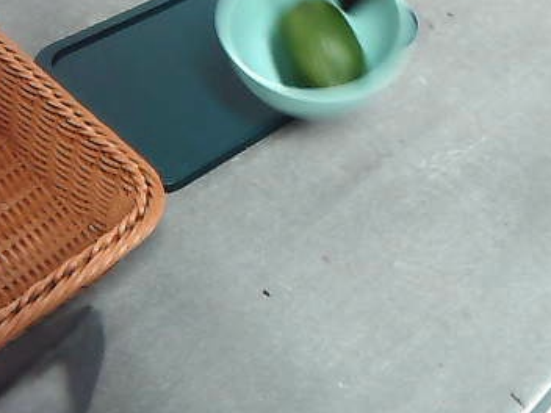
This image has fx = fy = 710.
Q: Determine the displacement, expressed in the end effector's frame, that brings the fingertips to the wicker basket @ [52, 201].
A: 20.0 cm to the left; 11.6 cm down; 30.4 cm forward
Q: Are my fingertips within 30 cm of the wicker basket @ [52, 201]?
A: No
